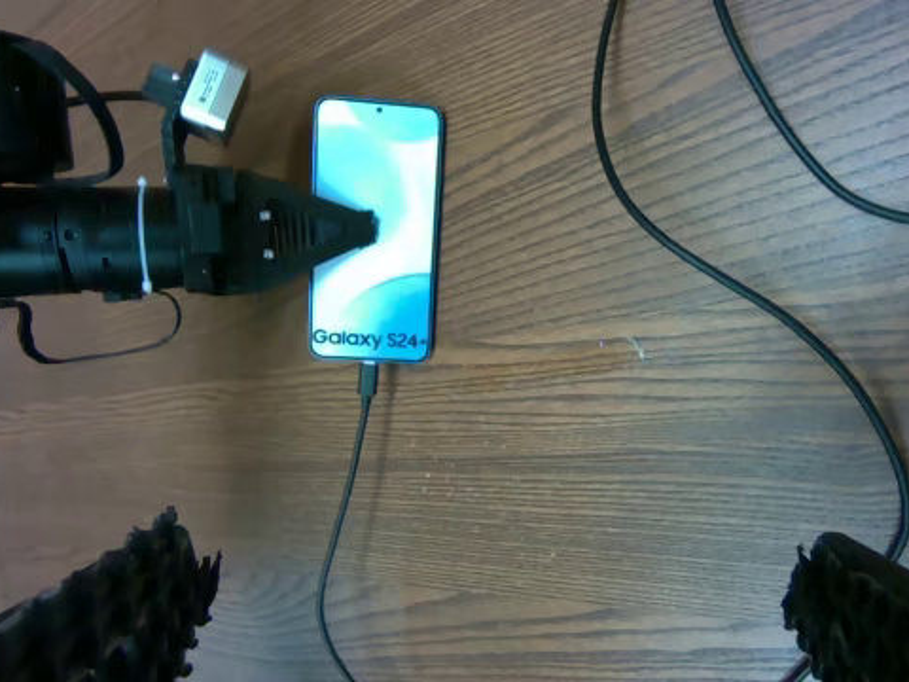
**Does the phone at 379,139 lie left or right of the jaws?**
left

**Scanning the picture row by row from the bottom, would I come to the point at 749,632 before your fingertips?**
yes

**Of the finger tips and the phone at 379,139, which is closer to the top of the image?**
the phone at 379,139

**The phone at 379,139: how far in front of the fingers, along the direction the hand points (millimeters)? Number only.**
328

